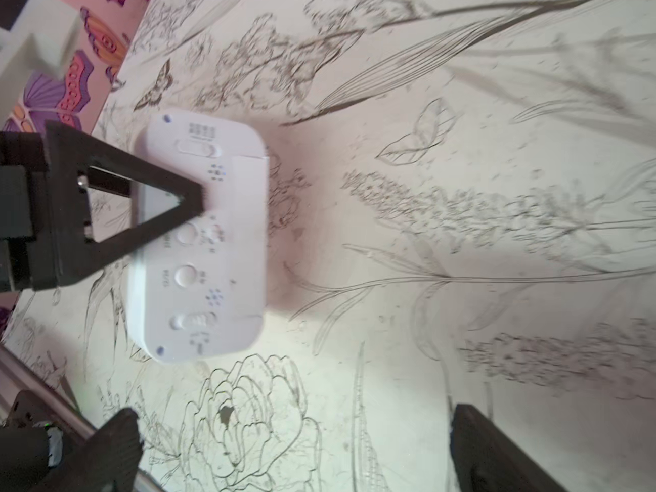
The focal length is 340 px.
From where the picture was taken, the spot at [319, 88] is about 34 centimetres away.
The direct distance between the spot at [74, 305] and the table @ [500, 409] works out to 47 centimetres.
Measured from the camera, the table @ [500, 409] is 21 centimetres away.
